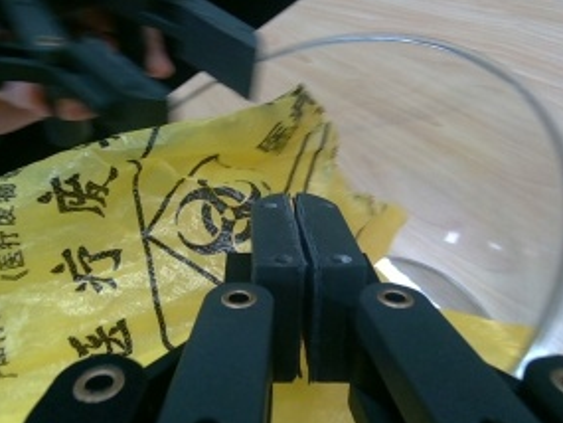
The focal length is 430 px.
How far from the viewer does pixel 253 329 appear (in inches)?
2.50

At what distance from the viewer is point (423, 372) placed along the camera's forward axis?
5.6 centimetres

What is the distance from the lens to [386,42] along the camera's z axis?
426mm

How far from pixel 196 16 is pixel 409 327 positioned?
0.141m

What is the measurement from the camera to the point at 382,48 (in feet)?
1.389

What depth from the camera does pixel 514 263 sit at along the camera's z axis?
0.834ft

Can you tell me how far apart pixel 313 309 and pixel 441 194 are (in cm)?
24.5

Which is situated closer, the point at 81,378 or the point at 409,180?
the point at 81,378

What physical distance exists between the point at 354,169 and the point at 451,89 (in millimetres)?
103

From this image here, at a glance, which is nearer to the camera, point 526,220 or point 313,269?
point 313,269

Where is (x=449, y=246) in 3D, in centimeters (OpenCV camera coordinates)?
(10.5, 2.2, 27.6)

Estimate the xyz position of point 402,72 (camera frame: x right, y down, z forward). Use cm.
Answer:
(10.8, -12.5, 39.0)

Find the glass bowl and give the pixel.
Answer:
(532, 165)

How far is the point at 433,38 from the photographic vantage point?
15.76 inches

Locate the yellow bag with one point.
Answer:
(38, 263)

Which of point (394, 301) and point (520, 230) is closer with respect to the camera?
point (394, 301)

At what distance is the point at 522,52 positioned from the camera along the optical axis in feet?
1.141

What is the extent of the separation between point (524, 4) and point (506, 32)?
0.121 feet

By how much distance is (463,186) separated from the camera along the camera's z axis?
297 mm
